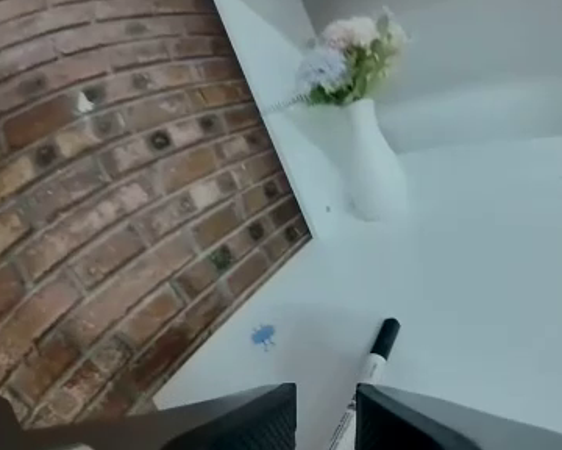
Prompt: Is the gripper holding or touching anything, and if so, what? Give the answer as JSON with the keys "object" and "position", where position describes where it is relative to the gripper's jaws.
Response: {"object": "white marker with a black cap", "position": "between the open jaws, though it isn't clear whether they are touching it"}

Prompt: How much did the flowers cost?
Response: Can't tell from the photo.

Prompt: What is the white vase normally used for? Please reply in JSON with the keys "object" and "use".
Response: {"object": "white vase", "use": "holding and displaying flowers"}

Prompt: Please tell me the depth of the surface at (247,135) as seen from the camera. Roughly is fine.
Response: 53 cm.

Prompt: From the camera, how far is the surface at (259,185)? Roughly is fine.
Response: 54 cm.

